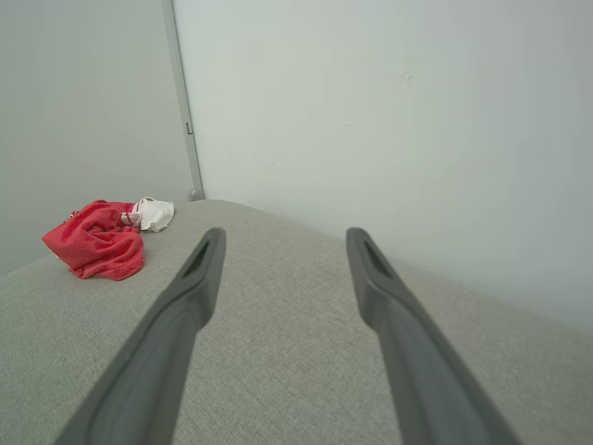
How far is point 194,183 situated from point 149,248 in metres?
0.582

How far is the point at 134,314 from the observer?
344 mm

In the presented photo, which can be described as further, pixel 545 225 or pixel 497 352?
pixel 545 225

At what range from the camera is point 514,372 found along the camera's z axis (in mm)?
288

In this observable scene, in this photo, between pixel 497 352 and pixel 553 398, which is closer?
pixel 553 398

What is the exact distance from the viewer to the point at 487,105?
465 millimetres

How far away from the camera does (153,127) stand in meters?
0.847

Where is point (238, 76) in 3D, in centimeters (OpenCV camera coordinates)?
(-14.8, -37.4, 75.5)

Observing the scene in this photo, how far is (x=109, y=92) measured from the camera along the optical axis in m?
0.728

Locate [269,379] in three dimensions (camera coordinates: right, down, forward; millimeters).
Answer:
(-26, 144, 275)

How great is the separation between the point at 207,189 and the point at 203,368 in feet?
2.699

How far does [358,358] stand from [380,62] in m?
0.492

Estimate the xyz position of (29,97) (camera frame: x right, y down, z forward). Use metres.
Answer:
(-0.583, -0.273, 0.604)

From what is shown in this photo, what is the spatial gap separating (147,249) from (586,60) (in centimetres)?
67.2

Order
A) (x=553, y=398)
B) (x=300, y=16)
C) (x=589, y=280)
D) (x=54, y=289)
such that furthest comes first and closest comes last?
(x=300, y=16)
(x=589, y=280)
(x=54, y=289)
(x=553, y=398)

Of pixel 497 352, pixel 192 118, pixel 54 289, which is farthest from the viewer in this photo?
pixel 192 118

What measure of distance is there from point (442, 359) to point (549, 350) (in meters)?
0.360

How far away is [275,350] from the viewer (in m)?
0.304

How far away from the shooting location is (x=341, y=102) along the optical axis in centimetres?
60.8

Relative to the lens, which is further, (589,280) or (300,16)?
(300,16)

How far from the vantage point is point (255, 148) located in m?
0.807

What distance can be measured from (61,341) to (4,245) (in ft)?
1.746

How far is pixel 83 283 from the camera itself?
0.398 meters
